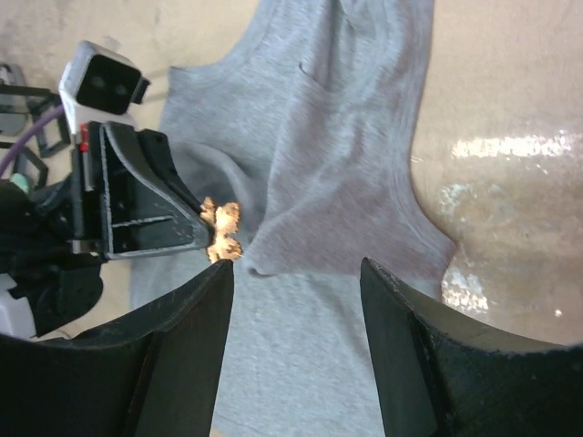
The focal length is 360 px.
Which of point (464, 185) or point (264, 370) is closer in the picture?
point (464, 185)

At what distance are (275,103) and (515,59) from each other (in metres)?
0.18

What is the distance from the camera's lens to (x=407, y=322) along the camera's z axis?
8.3cm

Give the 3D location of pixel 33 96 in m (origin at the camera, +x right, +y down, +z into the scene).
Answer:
(-0.343, -0.164, 0.457)

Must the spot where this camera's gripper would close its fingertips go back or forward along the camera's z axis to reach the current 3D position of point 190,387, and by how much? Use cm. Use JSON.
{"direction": "back", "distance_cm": 5.8}

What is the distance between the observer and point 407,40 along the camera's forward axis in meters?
0.24

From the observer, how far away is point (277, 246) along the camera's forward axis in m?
0.23

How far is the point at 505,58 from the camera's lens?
0.22m

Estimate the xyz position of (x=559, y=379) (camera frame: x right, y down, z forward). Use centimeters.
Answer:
(2.9, 1.8, 4.0)

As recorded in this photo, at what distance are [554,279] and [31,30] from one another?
675 millimetres

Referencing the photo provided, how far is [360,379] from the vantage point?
292mm

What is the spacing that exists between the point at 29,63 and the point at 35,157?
0.13 m

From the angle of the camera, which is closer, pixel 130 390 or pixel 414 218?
pixel 130 390

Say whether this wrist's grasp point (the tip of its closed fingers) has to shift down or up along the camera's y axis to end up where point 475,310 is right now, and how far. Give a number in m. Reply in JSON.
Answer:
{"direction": "down", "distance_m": 0.042}

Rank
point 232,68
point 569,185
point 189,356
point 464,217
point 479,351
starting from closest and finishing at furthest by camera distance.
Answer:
point 479,351 → point 189,356 → point 569,185 → point 464,217 → point 232,68

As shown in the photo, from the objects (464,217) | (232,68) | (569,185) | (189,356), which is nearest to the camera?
(189,356)

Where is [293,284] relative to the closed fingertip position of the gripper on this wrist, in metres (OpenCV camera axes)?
(-0.003, 0.035, 0.165)

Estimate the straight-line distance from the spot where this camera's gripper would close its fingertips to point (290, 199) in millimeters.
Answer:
121

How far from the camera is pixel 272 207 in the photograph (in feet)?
0.88

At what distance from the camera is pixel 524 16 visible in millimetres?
214

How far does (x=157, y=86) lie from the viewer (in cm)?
38.1

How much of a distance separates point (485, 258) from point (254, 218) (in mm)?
178

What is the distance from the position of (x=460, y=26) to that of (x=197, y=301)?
0.792 feet

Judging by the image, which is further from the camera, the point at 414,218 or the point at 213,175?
the point at 213,175

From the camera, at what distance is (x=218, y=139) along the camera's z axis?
1.124ft

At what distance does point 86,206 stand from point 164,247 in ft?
0.22

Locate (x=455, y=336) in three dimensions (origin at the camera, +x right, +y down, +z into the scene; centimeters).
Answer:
(3.1, 2.2, 7.0)
